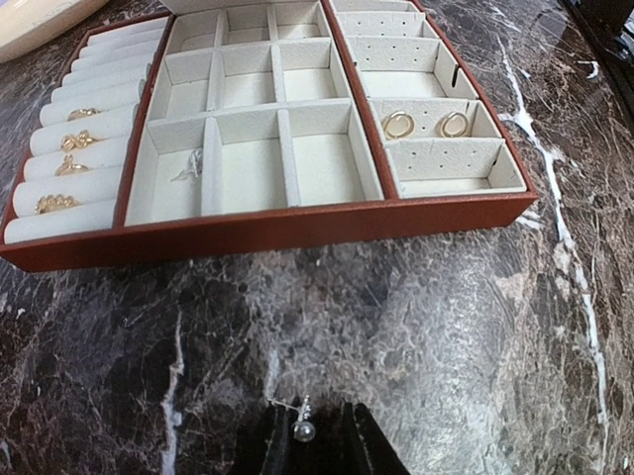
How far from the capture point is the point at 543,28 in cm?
22.2

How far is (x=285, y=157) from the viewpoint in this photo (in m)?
0.119

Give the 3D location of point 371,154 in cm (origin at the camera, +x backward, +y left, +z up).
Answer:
(-11.4, -2.2, 2.9)

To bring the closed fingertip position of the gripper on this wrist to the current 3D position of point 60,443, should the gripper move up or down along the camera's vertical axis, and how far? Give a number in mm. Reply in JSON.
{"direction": "down", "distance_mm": 21}

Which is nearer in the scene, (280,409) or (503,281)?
(280,409)

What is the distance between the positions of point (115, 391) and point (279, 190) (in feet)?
0.313

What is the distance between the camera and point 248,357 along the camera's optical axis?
105 millimetres

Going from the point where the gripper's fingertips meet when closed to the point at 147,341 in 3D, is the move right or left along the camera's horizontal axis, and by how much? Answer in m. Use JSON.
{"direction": "left", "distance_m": 0.059}

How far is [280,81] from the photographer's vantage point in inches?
5.38

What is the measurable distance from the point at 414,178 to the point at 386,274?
0.133 ft

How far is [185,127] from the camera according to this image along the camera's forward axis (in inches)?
4.92

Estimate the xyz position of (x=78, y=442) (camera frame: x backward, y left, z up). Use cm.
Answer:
(-8.7, 8.2, -7.3)

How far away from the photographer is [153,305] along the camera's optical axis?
112 millimetres

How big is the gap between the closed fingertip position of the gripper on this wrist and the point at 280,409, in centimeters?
1.1

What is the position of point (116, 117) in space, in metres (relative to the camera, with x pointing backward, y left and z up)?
(-0.121, 0.081, 0.051)

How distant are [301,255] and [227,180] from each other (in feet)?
0.136

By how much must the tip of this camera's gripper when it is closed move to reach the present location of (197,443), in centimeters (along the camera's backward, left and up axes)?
(0.1, 3.8, -1.2)

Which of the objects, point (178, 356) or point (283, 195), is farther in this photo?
point (283, 195)

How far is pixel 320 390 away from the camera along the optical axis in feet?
0.332

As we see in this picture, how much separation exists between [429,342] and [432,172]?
0.214 feet

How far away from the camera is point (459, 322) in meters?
0.111

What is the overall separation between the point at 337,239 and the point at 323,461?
2.97 inches

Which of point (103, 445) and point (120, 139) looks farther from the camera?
point (120, 139)

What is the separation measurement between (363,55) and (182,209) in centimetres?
11.5

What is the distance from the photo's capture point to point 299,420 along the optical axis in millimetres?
95
